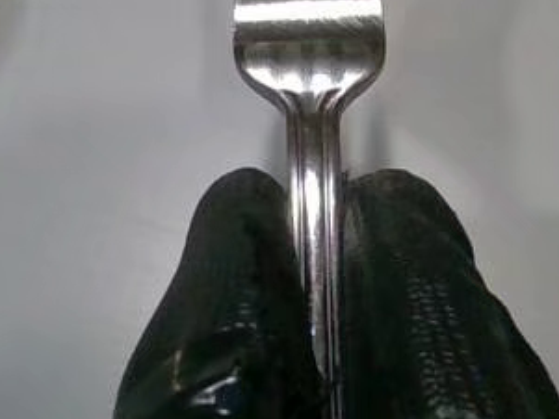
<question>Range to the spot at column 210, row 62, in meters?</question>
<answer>Roughly 0.153 m.</answer>
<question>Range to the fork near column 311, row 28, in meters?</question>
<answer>Roughly 0.117 m.</answer>
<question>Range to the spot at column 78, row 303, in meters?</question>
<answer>Roughly 0.125 m.</answer>
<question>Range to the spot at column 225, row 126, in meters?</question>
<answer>Roughly 0.142 m.</answer>
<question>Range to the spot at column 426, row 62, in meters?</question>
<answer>Roughly 0.147 m.</answer>
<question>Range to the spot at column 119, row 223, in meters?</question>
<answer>Roughly 0.133 m.</answer>
